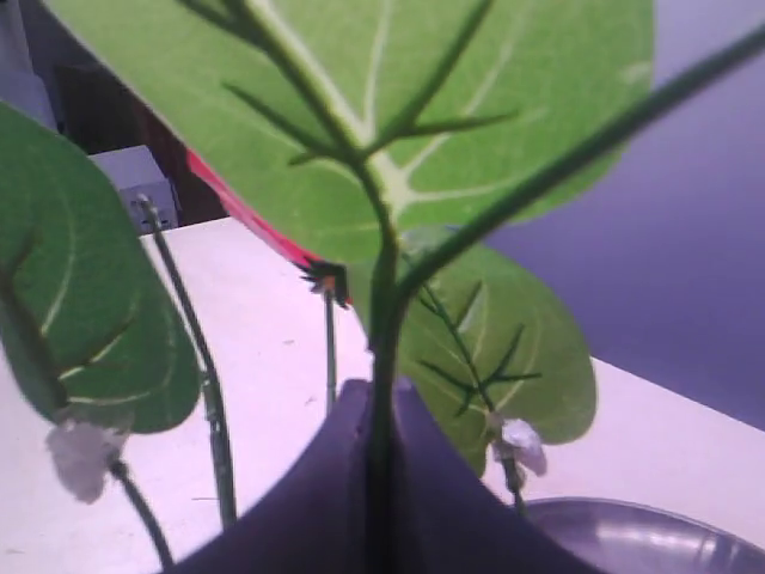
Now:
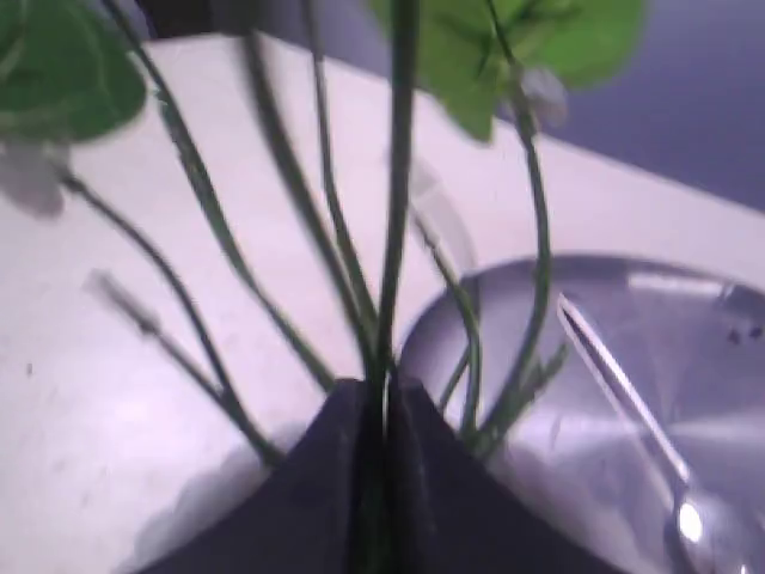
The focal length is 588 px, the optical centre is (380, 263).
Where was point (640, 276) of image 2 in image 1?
[627, 524]
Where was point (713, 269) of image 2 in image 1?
[705, 506]
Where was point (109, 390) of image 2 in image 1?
out of view
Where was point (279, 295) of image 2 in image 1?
hidden
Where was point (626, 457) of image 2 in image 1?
out of view
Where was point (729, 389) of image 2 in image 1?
out of view
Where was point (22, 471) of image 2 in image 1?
out of view
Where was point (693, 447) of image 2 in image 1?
out of view
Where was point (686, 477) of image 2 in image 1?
out of view
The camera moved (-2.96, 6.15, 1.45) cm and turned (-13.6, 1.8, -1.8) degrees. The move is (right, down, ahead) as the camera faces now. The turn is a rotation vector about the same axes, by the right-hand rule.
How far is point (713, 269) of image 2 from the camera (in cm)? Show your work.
Same point in image 1: (705, 506)
Lens distortion: small
With the camera's turn undone = (705, 506) rotated by (13.6, -1.8, 1.8) degrees = (656, 361)
Parallax in y = 361 - 269 = 92 px
Pixels from centre = 361 - 263 = 98 px
Depth = (focal length * move down - pixels from centre * move ahead) / parallax = (588 * 6.15 - 98 * 1.45) / 92 = (3616.2 - 142.1) / 92 = 3474.1 / 92 = 37.8 cm
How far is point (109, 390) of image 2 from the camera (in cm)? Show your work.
Same point in image 1: out of view, so can't triangulate
Depth ≈ 28.7 cm
